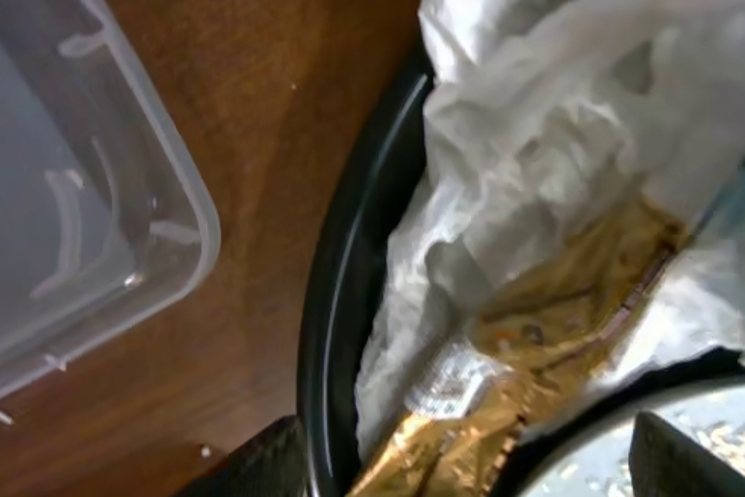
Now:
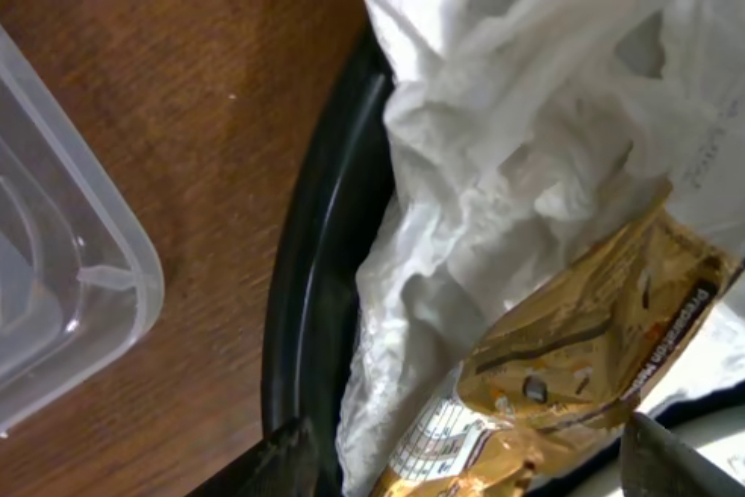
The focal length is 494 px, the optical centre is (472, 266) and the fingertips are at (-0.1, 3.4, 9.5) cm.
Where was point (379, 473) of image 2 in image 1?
[391, 414]
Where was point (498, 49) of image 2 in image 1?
[520, 62]
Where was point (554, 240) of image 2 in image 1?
[554, 221]
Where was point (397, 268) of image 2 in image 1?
[425, 233]
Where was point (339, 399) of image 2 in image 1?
[361, 350]
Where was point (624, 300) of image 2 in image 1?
[608, 266]
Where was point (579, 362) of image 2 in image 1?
[568, 314]
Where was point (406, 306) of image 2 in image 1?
[428, 269]
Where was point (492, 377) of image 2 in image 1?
[497, 325]
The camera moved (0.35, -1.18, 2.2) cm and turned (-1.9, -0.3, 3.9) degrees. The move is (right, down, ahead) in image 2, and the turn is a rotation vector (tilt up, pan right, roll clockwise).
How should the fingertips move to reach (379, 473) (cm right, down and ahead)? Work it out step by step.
Same point in image 1: (391, 414)
Lens distortion: small
With the camera's turn undone = (391, 414) rotated by (1.9, 0.3, -3.9) degrees = (404, 401)
Disparity in y = 401 − 473 = -72 px
Pixels from centre = 401 − 266 = 135 px
Depth = (focal length × move down − pixels from centre × move ahead) ÷ disparity = (494 × (-1.18) − 135 × 2.2) ÷ (-72) = (-582.92 − 297) ÷ (-72) = -879.92 ÷ (-72) = 12.2 cm
Right of the camera = (x − centre x) × depth ÷ focal length = (379 − 472) × 12.2 ÷ 494 = -2.3 cm
Down from the camera = (y − centre y) × depth ÷ focal length = (473 − 266) × 12.2 ÷ 494 = 5.1 cm
From the fingertips = (right, down, depth) − fingertips = (-2.3, 5.1, 12.2) − (-0.1, 3.4, 9.5) = (-2.2, 1.7, 2.7) cm
Between the fingers? no
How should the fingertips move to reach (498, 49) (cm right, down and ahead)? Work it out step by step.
Same point in image 1: (520, 62)
Lens distortion: small
With the camera's turn undone = (520, 62) rotated by (1.9, 0.3, -3.9) degrees = (509, 40)
Disparity in x = 509 − 498 = 11 px
Pixels from centre = 509 − 472 = 37 px
Depth = (focal length × move right − pixels from centre × move ahead) ÷ disparity = (494 × 0.35 − 37 × 2.2) ÷ 11 = (172.9 − 81.4) ÷ 11 = 91.5 ÷ 11 = 8.3 cm
Right of the camera = (x − centre x) × depth ÷ focal length = (498 − 472) × 8.3 ÷ 494 = 0.4 cm
Down from the camera = (y − centre y) × depth ÷ focal length = (49 − 266) × 8.3 ÷ 494 = -3.6 cm
From the fingertips = (right, down, depth) − fingertips = (0.4, -3.6, 8.3) − (-0.1, 3.4, 9.5) = (0.5, -7.0, -1.2) cm
Between the fingers? no
